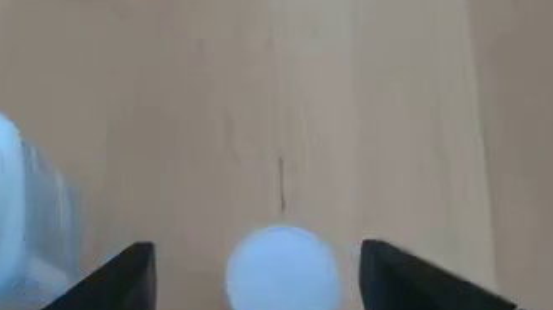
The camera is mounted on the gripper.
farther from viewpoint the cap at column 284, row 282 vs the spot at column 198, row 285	The spot at column 198, row 285.
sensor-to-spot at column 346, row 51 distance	0.220 m.
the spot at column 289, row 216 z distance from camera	0.194 m.
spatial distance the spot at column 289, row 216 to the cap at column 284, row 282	0.070 m.
